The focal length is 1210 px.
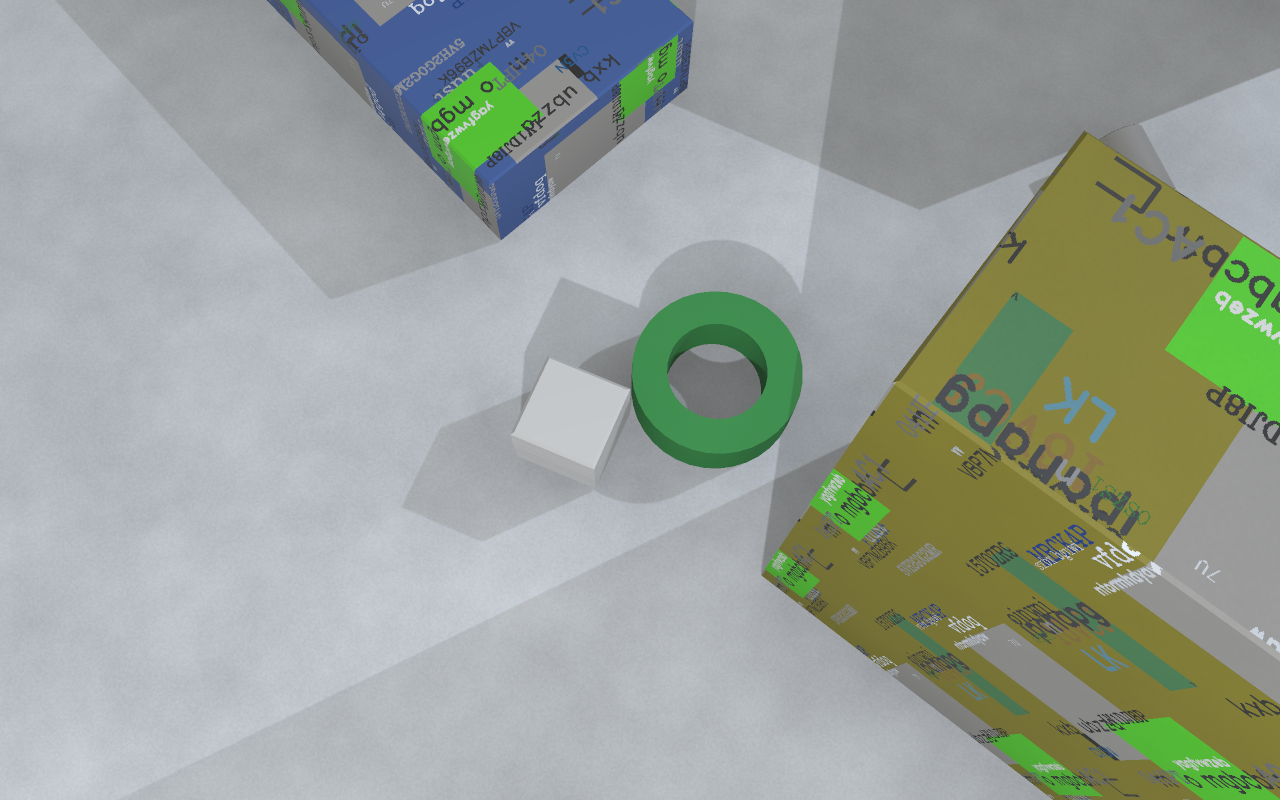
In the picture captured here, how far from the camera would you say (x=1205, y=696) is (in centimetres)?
21.6

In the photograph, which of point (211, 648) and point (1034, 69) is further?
point (1034, 69)

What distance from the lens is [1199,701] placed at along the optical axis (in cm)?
22.0

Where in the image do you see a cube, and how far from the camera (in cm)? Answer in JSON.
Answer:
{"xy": [571, 421], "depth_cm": 37.0}

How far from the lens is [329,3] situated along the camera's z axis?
1.302ft

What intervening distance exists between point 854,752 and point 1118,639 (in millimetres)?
161

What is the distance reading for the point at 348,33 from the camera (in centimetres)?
39.4

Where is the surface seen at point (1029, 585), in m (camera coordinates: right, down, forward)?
(0.074, 0.035, 0.230)

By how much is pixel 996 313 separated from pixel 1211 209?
0.890 feet

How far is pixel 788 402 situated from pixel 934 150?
0.117 m

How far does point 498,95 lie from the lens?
388 mm

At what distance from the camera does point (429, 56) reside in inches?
15.41

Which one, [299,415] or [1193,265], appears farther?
[299,415]

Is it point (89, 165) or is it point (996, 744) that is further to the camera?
point (89, 165)

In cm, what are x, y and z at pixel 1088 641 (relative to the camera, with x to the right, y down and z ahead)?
(8.7, 4.7, 23.4)

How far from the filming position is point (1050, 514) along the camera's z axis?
19.7 cm

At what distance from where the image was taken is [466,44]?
1.289 ft

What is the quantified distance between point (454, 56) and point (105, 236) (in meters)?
0.138
